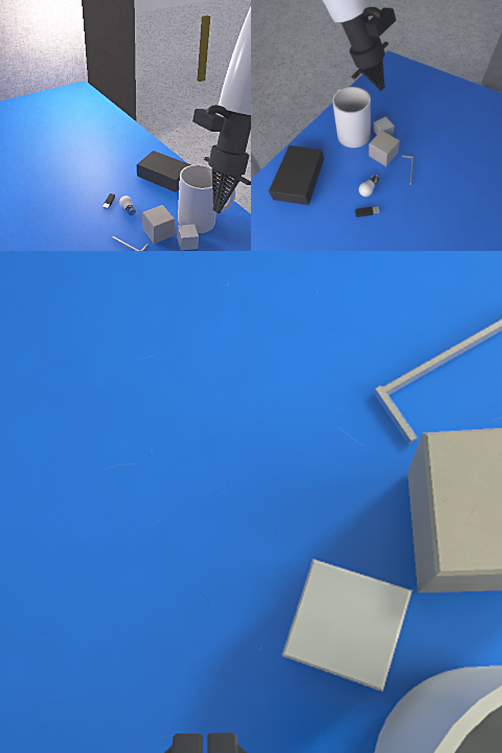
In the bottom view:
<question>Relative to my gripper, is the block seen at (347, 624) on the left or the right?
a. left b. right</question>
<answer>b</answer>
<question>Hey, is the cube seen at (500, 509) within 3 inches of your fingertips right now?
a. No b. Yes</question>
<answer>a</answer>
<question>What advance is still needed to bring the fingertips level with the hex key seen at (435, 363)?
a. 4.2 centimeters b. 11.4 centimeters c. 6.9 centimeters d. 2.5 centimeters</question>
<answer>b</answer>
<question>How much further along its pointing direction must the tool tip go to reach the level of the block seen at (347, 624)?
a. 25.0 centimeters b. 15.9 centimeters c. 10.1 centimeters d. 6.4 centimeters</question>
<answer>d</answer>
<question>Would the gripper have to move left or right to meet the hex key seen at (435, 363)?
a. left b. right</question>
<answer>b</answer>
